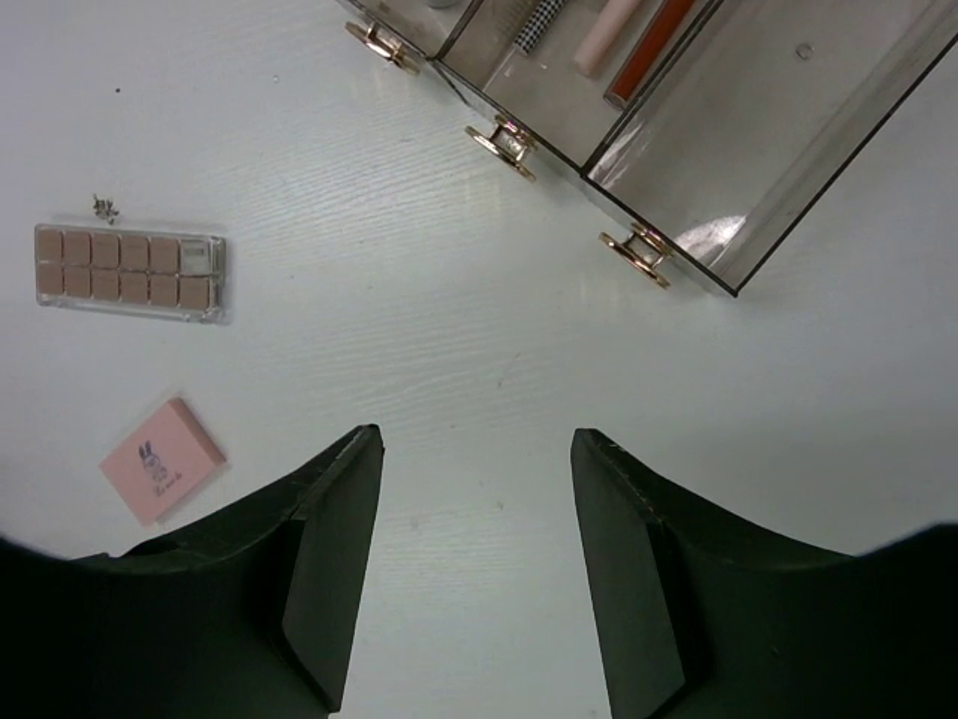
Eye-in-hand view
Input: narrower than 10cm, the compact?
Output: Yes.
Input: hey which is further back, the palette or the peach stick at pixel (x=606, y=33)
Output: The more distant is the palette.
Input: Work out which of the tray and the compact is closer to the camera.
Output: It looks like the tray is nearer.
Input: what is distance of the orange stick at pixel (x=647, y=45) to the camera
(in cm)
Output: Around 26.7cm.
